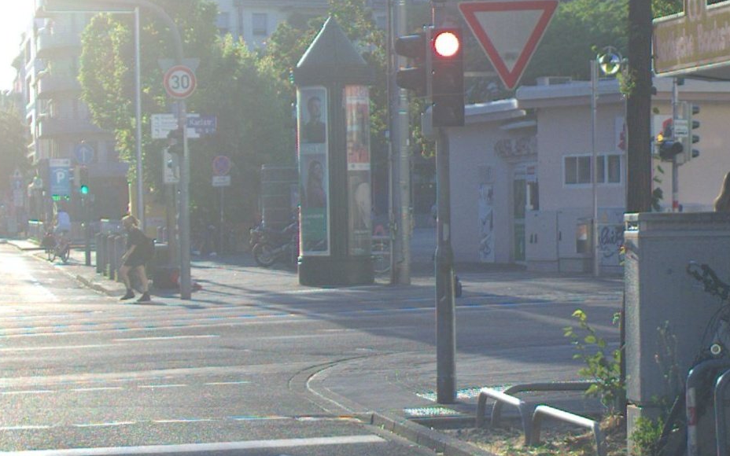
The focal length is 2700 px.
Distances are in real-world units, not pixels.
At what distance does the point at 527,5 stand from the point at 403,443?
4.61 meters

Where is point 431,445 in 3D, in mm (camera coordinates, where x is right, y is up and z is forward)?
(460, -1504, 18747)

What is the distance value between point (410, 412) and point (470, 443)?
2.89 metres

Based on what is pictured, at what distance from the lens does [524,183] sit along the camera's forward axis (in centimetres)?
6745

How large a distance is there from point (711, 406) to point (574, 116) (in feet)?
147

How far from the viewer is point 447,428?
63.8 feet

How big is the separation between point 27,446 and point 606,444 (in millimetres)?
4084

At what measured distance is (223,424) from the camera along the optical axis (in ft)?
70.5

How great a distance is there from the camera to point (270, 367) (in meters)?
27.3

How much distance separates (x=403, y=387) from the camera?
79.8ft

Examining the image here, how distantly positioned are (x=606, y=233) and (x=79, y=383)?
29355 millimetres

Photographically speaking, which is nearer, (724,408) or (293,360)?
(724,408)

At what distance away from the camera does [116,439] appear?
754 inches

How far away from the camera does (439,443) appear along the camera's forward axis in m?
19.1

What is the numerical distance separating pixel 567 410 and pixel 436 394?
2856 mm

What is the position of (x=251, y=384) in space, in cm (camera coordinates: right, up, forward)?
(-107, -147, 2537)

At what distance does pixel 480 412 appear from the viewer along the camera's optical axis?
67.9 feet

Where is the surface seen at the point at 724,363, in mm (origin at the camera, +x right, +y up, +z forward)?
(1979, -742, 14847)

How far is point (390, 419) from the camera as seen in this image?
21188 mm
